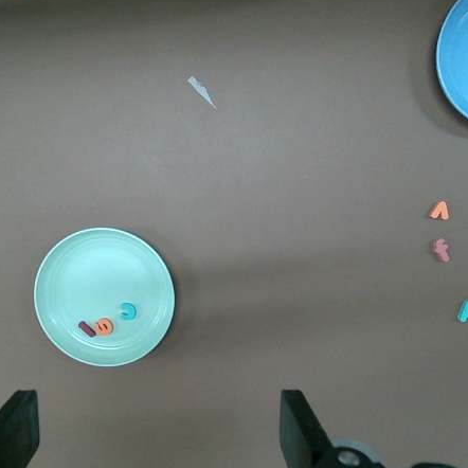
<question>How far ahead of the fingertips, along the gripper's axis, is the blue plate at x=100, y=270, in m? Answer in a sentence.</question>
<answer>The gripper's remaining advance to be level with the blue plate at x=100, y=270 is 0.422 m.</answer>
<question>What's the sideways correction so the jaws line up with the blue plate at x=100, y=270, in m? Answer in a sentence.</question>
<answer>Laterally, the blue plate at x=100, y=270 lies away from the gripper tips by 0.114 m left.</answer>
